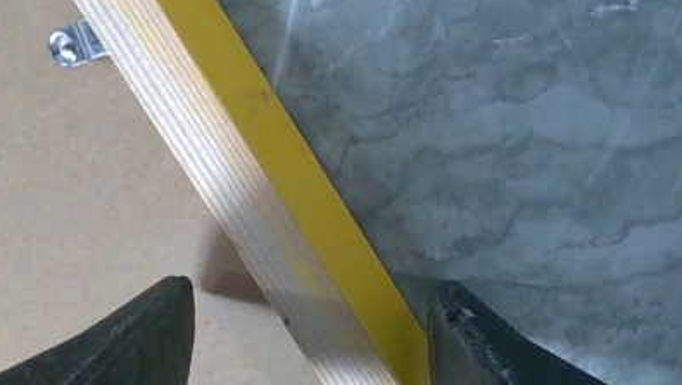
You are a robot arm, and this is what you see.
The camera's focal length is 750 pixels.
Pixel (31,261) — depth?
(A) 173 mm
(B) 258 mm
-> (A)
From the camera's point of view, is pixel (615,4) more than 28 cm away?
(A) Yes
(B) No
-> (B)
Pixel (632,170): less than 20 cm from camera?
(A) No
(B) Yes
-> (B)
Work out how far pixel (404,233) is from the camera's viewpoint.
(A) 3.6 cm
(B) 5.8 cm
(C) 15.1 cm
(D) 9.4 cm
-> (C)
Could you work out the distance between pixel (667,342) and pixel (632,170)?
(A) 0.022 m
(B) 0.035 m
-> (B)
